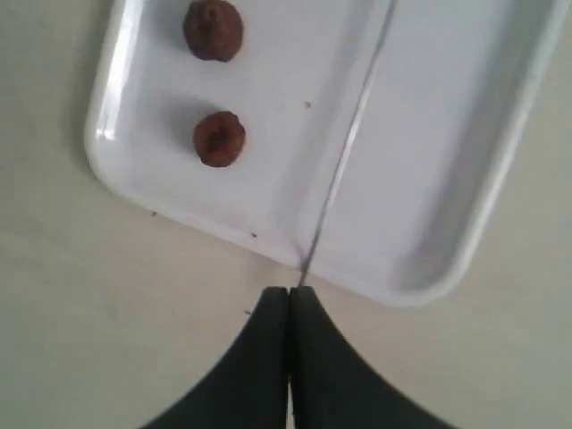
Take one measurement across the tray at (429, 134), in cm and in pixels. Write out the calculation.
Real span ~ 21.0 cm
Edges: (86, 153), (514, 153)
Span in pixels = 514 - 86 = 428 px
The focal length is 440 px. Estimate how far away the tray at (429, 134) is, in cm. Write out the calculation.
Distance = focal length * real span / span in pixels = 440 * 21.0 / 428 = 21.6 cm
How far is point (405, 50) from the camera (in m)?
0.206
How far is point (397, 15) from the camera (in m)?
0.205
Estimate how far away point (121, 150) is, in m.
0.235
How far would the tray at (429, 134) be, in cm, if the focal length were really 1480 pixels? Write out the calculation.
Distance = focal length * real span / span in pixels = 1480 * 21.0 / 428 = 72.6 cm
